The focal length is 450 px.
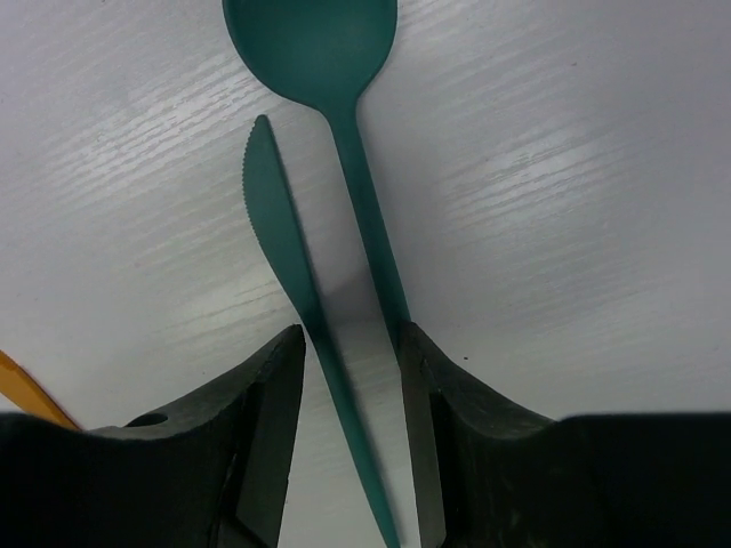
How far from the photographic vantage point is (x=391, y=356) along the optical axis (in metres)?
0.162

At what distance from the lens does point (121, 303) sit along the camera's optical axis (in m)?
0.158

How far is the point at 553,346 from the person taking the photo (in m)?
0.158

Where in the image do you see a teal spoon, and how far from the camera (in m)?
[314,34], 0.117 m

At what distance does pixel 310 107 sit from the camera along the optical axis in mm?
126

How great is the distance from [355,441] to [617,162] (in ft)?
0.439

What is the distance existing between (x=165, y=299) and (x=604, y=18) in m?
0.158

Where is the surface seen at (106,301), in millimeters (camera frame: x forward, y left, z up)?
(158, 92, -9)

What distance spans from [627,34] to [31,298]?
206mm

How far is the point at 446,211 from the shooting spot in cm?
14.0

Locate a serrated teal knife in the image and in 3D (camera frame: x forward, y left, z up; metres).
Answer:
(280,228), at (0.144, 0.028, 0.015)

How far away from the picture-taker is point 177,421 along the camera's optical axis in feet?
0.241

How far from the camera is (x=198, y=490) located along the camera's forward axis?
0.059 metres

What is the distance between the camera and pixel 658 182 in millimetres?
134

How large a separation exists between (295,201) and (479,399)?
0.278 feet

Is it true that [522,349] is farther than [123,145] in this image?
Yes

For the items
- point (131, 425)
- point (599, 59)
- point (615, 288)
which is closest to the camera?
point (131, 425)

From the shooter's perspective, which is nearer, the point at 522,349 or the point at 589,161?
the point at 589,161

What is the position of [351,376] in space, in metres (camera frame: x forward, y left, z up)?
(0.166, 0.006, -0.036)
